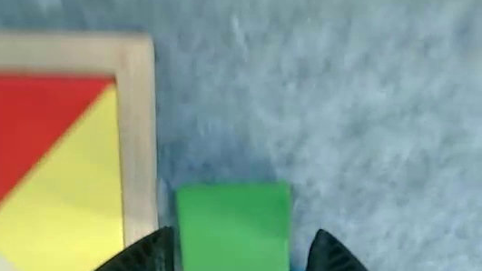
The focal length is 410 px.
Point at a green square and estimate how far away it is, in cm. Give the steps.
Position in the image: (234, 226)
Opposite edges: (181, 239), (289, 236)
Apparent span = sqrt((289 - 181)^2 + (239 - 236)^2) = 108 px
Actual span: about 3.5 cm
Depth = focal length * actual span / apparent span = 410 * 3.5 / 108 = 13.3 cm
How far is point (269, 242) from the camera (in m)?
0.132
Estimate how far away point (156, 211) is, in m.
0.134
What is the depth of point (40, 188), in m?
0.129
